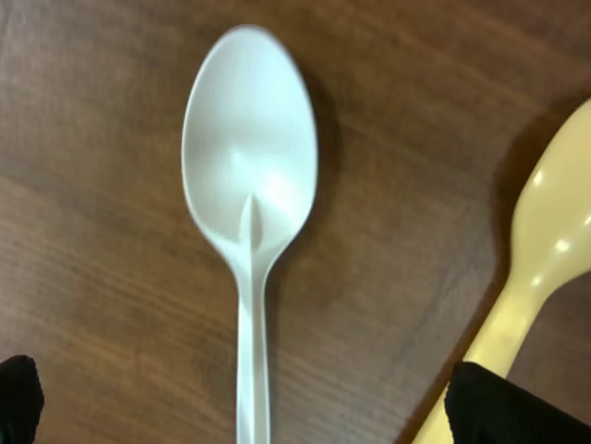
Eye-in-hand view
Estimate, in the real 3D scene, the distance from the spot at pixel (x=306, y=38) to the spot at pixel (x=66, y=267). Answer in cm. 10.0 centimeters
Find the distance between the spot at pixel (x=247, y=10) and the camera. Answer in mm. 118 millimeters
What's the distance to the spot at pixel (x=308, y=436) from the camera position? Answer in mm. 147 millimeters
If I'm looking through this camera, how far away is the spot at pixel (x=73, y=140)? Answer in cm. 12.2 centimeters
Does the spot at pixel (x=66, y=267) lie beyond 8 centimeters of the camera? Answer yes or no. Yes
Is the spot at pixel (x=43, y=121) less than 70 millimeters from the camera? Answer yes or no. No
